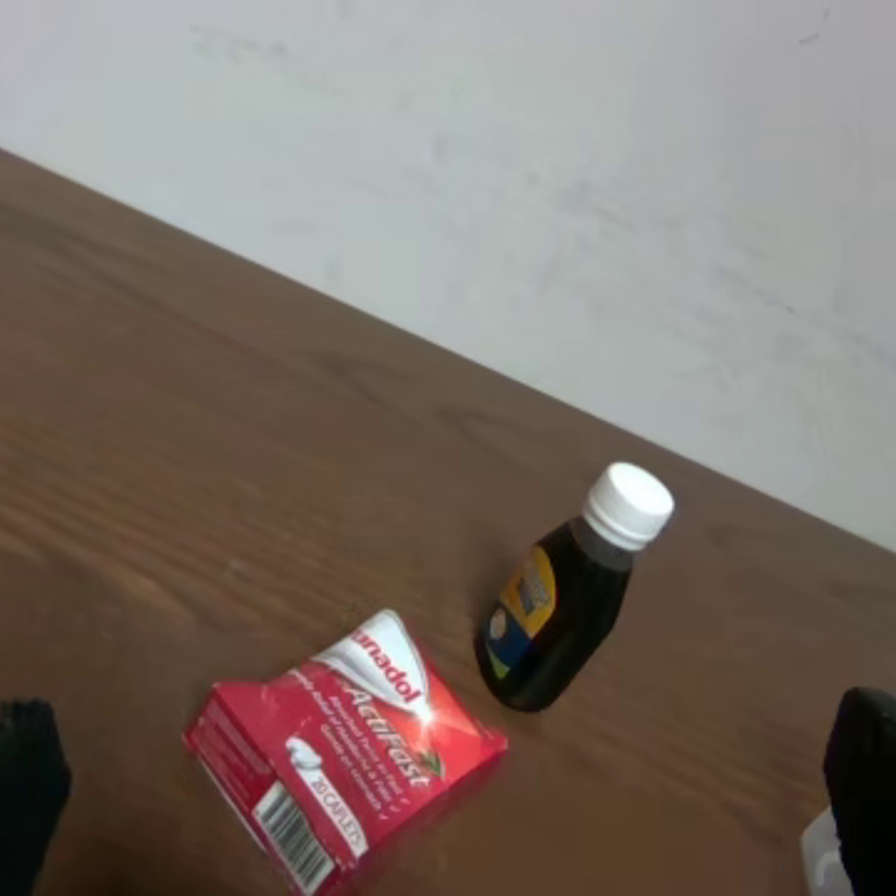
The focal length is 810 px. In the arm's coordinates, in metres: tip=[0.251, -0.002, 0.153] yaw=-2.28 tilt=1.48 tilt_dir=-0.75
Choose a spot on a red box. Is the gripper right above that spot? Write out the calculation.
Red box: pixel (347, 745)
Where the gripper would land: below the image
Offset right in the image ≈ 0.035 m
Offset up in the image ≈ 0.104 m
Image right, in the arm's axes = (cos(yaw), sin(yaw)) = (cos(-2.28), sin(-2.28)) = (-0.651, -0.759)
Image up, in the arm's axes = (-sin(yaw), cos(yaw)) = (0.759, -0.651)
Move = offset right * image right + offset up * image up = 0.035 * (-0.651, -0.759) + 0.104 * (0.759, -0.651) = (0.056, -0.094) m
Goal = tip + move = (0.251, -0.002) + (0.056, -0.094) = (0.307, -0.096) m
Length of the move = sqrt(0.056^2 + (-0.094)^2) = 0.109 m
Lined up (within 0.02 m)? 0.109 >= 0.02, so no
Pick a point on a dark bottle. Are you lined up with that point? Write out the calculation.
Dark bottle: pixel (566, 611)
Where the gripper would land: below the image
Offset right in the image ≈ 0.111 m
Offset up in the image ≈ 0.176 m
Image right, in the arm's axes = (cos(yaw), sin(yaw)) = (cos(-2.28), sin(-2.28)) = (-0.651, -0.759)
Image up, in the arm's axes = (-sin(yaw), cos(yaw)) = (0.759, -0.651)
Move = offset right * image right + offset up * image up = 0.111 * (-0.651, -0.759) + 0.176 * (0.759, -0.651) = (0.061, -0.199) m
Goal = tip + move = (0.251, -0.002) + (0.061, -0.199) = (0.312, -0.201) m
Length of the move = sqrt(0.061^2 + (-0.199)^2) = 0.208 m
Lined up (within 0.02 m)? 0.208 >= 0.02, so no
